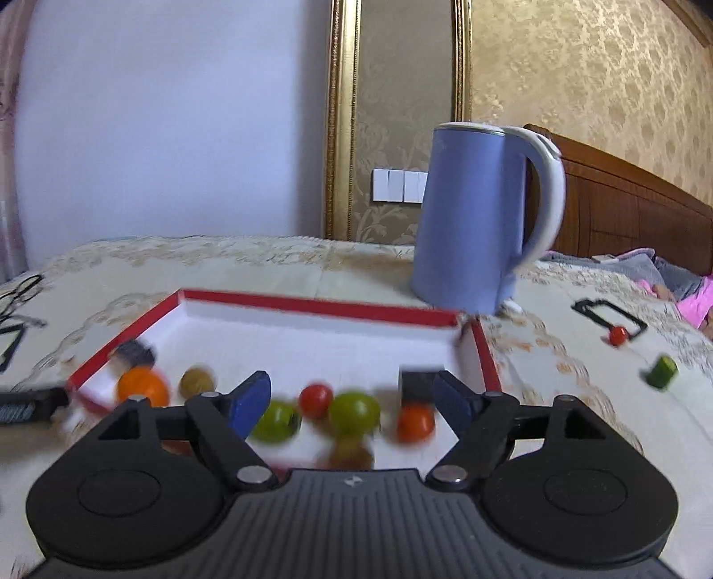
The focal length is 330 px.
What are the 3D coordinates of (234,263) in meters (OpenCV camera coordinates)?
(-0.195, -0.054, 0.526)

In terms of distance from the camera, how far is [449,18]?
70.4 cm

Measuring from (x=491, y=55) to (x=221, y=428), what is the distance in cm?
119.5

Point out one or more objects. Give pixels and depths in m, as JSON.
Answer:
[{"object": "small red fruit", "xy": [617, 335], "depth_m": 0.317}, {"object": "orange-red tomato", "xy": [415, 422], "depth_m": 0.203}, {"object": "blue kettle", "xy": [477, 214], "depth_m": 0.357}, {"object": "red-rimmed white box", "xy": [321, 307], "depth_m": 0.334}, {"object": "red tomato", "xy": [315, 400], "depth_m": 0.218}, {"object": "small brown fruit", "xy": [197, 380], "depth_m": 0.224}]

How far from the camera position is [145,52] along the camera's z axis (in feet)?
2.25

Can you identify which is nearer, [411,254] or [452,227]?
[452,227]

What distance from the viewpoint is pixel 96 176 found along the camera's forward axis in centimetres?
81.1

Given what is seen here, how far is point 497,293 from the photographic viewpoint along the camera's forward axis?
0.39m

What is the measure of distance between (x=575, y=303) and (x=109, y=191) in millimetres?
1259

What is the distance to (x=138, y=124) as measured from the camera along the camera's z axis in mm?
782

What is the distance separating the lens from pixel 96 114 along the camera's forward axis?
730 millimetres

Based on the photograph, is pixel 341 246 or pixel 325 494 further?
pixel 341 246

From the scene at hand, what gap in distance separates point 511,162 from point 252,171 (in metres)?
0.78

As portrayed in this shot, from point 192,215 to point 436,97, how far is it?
805mm

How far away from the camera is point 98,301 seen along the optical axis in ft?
1.25

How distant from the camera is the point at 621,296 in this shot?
474 mm

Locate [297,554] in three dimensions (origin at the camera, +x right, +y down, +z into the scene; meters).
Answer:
(-0.008, 0.037, 0.037)

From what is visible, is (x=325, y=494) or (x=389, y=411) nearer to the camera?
(x=325, y=494)
